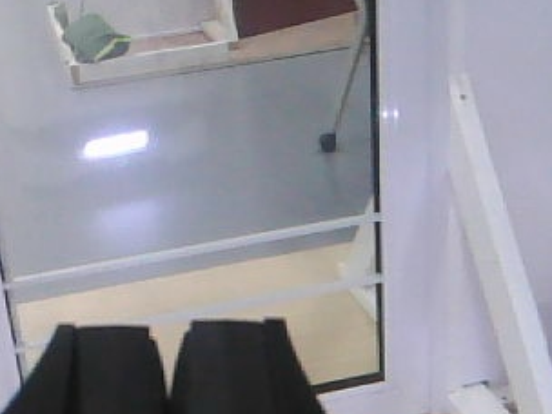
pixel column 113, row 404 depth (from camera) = 0.10 m
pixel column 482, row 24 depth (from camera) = 1.28 m
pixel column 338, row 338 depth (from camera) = 1.43 m
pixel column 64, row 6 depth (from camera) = 1.11 m
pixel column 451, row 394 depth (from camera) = 1.52 m
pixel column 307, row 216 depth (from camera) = 1.33 m
